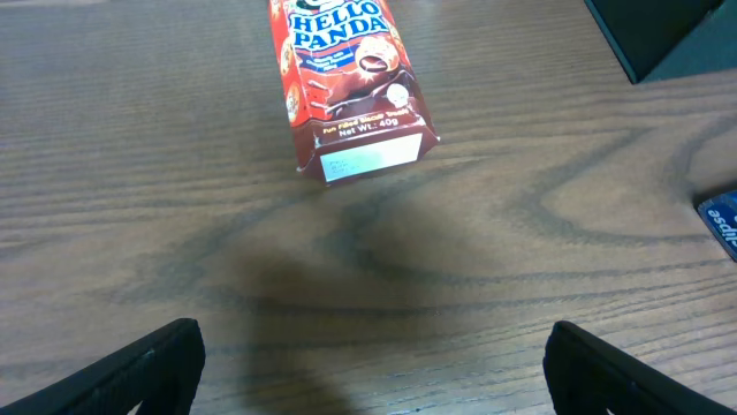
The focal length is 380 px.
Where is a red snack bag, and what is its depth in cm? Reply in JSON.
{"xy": [357, 110], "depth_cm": 19.2}
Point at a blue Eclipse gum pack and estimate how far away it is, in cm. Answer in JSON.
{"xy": [717, 209], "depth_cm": 21.3}
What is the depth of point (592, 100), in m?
0.250
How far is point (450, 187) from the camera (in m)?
0.224
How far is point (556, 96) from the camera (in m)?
0.250
